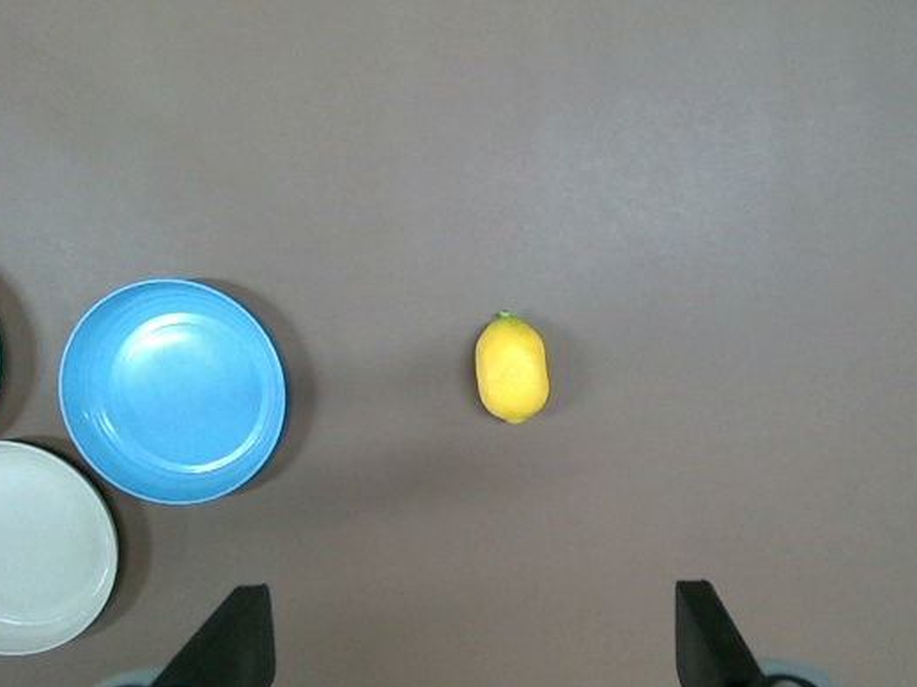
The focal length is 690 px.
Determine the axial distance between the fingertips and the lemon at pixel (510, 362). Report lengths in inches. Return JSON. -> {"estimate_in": 15.4}
